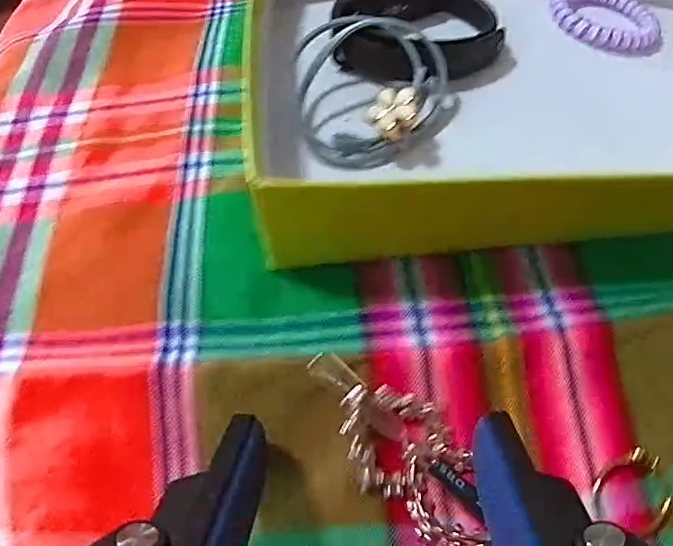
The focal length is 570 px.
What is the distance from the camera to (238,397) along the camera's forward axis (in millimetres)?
133

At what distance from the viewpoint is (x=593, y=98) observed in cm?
18.9

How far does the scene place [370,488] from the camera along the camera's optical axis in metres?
0.122

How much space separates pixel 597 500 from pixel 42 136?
8.43 inches

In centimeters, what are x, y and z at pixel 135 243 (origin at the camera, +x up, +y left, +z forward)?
(0.9, 5.9, 16.0)

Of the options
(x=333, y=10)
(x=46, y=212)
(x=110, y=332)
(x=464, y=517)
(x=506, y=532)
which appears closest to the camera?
(x=506, y=532)

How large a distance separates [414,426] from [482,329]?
0.103ft

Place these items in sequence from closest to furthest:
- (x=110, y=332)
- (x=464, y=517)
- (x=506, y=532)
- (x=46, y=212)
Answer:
1. (x=506, y=532)
2. (x=464, y=517)
3. (x=110, y=332)
4. (x=46, y=212)

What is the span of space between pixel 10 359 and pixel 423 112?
0.150 m

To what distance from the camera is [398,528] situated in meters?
0.117

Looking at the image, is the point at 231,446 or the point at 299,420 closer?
the point at 231,446

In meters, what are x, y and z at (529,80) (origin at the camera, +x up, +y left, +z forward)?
(0.072, -0.071, 0.193)

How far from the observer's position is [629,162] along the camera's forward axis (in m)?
0.171

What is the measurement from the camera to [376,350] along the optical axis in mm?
139

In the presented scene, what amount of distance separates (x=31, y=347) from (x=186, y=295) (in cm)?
4.8

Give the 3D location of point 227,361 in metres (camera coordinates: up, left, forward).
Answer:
(-0.022, 0.027, 0.139)

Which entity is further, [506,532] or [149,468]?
[149,468]

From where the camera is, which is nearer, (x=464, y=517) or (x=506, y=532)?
(x=506, y=532)

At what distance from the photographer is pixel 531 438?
0.127 metres

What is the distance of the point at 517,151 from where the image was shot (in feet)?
0.570

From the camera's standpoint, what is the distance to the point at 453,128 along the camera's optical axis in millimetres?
180

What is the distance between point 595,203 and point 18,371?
0.531 ft
